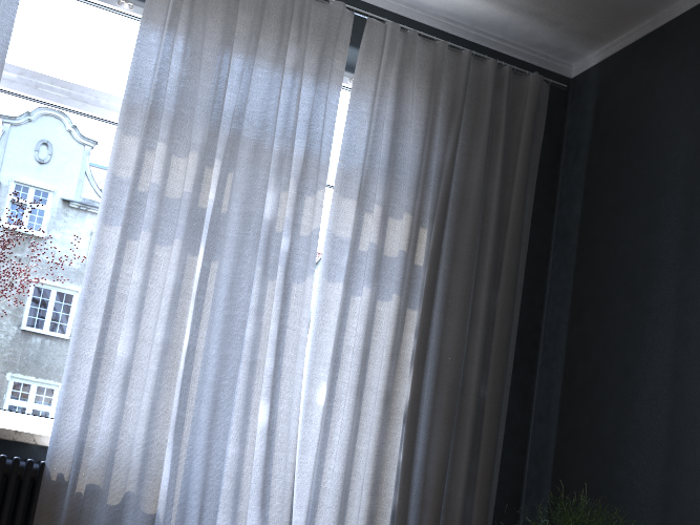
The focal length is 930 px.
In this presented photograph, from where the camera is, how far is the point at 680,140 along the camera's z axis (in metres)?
3.76

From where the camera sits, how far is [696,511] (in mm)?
3171

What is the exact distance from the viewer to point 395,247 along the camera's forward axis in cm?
383

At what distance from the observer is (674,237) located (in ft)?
12.0

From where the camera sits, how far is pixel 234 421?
343 cm

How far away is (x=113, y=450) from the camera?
10.6 feet

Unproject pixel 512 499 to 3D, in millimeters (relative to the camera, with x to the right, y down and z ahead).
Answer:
(720, 1048, 4079)

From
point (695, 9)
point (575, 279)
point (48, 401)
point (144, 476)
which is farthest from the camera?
point (575, 279)

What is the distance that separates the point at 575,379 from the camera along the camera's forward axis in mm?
3980

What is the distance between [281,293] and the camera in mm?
3619

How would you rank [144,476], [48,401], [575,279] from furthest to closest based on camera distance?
[575,279], [48,401], [144,476]

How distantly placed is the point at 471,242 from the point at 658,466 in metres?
1.18

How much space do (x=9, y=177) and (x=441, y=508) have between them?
216cm

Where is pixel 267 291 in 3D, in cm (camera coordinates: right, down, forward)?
(-32, 11, 353)

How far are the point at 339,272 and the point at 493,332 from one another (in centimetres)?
73

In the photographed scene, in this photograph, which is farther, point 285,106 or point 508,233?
point 508,233

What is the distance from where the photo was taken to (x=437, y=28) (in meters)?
4.36

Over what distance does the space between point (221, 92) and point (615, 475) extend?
2.12 m

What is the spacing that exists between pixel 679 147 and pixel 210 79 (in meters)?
1.87

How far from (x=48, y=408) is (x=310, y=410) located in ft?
3.35

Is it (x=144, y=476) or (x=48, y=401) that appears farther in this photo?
(x=48, y=401)

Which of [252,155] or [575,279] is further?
[575,279]

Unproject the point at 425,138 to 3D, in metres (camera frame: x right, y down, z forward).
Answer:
(0.32, -0.52, 4.01)
